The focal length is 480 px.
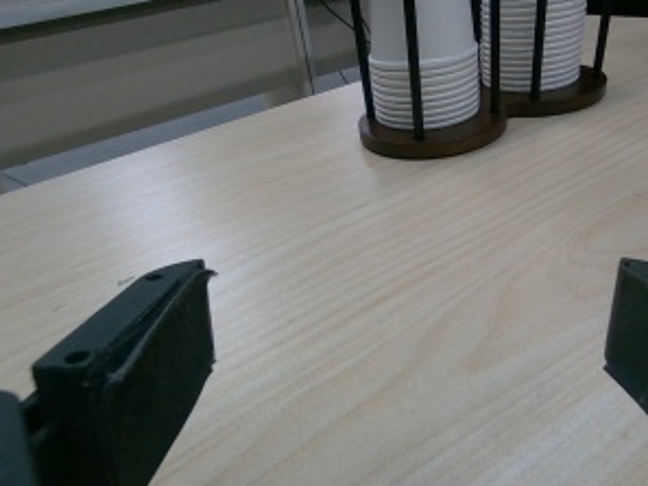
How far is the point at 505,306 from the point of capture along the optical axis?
0.182 m

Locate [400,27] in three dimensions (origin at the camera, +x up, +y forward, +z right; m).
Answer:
(0.131, 0.285, 0.047)

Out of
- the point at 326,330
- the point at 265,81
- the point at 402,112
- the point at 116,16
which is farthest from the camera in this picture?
the point at 265,81

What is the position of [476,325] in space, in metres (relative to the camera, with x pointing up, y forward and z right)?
(-0.032, 0.176, 0.059)

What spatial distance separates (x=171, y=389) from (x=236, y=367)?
0.345 feet

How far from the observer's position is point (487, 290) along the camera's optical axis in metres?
0.191

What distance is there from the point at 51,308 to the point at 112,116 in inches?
54.75

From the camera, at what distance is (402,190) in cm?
27.4

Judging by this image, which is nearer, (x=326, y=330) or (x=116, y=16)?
(x=326, y=330)

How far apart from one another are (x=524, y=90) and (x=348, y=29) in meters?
1.492

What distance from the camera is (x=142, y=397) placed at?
73 millimetres

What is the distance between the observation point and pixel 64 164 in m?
1.475

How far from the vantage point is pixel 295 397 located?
16.6 cm

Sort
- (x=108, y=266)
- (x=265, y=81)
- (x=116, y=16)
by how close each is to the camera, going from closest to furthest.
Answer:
(x=108, y=266) → (x=116, y=16) → (x=265, y=81)

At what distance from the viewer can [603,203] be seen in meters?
0.226

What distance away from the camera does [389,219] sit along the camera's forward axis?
25.1 centimetres

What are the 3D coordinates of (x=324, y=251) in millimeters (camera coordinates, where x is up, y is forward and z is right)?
(-4, 236, 1)

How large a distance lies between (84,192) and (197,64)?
4.231ft

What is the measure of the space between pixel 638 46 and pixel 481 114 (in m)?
0.244

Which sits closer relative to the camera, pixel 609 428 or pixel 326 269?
pixel 609 428

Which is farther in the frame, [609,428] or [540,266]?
[540,266]

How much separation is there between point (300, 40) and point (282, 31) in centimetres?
7.0

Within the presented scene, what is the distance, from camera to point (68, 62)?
4.484 ft
